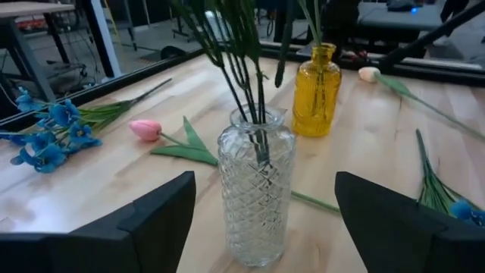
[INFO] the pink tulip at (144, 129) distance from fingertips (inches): 11.7
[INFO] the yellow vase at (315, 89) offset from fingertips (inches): 3.5 right, 0.1 up and 9.8 forward
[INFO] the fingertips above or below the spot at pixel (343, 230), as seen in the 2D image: above
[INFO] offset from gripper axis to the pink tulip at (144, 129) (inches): 6.2 left and 2.1 down
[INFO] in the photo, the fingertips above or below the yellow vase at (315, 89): below
